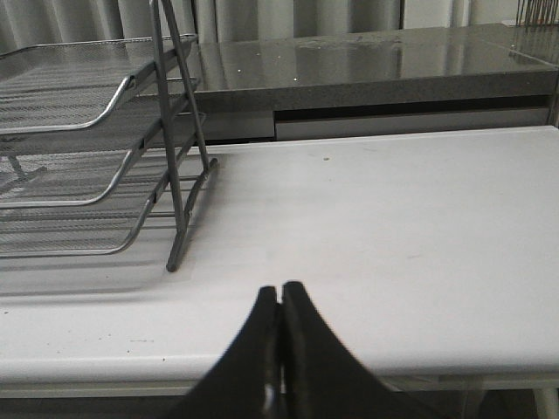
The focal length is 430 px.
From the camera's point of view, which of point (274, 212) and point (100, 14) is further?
point (100, 14)

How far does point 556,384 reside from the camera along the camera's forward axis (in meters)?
0.318

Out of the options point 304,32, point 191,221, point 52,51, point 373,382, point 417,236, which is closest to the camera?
point 373,382

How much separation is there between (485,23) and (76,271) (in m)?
1.215

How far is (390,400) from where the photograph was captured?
63mm

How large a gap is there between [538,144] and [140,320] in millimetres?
607

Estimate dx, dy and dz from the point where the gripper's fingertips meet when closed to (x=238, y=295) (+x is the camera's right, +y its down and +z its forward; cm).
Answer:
(-3.8, 5.6, 27.7)

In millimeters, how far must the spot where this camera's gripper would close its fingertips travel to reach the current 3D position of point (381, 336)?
248

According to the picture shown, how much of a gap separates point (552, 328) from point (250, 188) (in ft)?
1.217

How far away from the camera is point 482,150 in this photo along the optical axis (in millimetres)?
641

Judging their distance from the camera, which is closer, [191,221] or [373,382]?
[373,382]

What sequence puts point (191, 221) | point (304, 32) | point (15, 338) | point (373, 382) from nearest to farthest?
1. point (373, 382)
2. point (15, 338)
3. point (191, 221)
4. point (304, 32)

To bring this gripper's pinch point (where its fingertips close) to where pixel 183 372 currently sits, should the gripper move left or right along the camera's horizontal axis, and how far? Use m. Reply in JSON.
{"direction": "left", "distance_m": 0.074}

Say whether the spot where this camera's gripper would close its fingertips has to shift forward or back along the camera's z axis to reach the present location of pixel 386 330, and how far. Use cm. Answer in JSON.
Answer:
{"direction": "forward", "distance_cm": 22.8}

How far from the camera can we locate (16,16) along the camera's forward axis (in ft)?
3.909

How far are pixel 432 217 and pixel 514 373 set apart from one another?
20.1 cm

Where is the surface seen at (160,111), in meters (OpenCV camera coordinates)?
(-0.127, -0.096, 0.470)

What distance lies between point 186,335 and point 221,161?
0.359m

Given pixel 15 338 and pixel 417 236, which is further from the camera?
pixel 417 236

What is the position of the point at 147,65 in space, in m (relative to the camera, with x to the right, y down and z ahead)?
(-0.121, -0.125, 0.405)

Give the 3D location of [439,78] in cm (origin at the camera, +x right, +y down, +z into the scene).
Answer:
(25.4, -18.8, 67.5)

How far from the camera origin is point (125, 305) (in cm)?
39.0

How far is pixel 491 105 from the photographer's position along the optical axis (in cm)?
70.1

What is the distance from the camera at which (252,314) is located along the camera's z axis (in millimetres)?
95

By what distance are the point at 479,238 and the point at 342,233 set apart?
0.139 m

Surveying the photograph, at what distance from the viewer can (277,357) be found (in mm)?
80

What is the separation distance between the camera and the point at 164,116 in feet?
1.441
